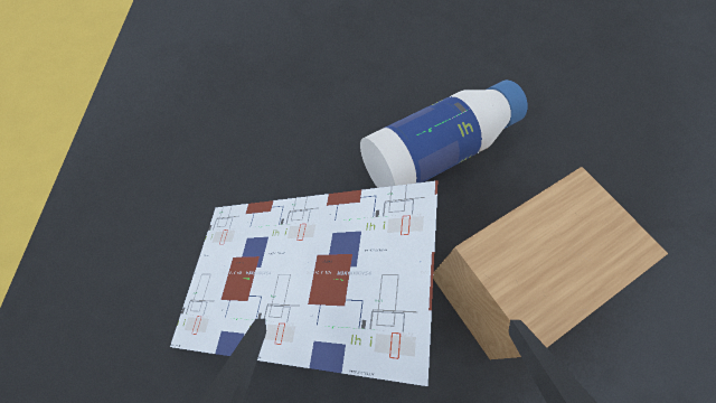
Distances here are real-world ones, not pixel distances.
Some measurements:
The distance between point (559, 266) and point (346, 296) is 10.0 centimeters.
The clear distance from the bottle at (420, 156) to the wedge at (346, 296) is 1.6 centimeters.
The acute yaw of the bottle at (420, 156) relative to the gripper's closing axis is 31 degrees.
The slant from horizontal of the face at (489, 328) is 90 degrees.
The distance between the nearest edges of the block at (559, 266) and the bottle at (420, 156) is 4.8 centimeters.
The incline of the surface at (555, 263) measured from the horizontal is 0 degrees.
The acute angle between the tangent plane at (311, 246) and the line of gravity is 61 degrees.
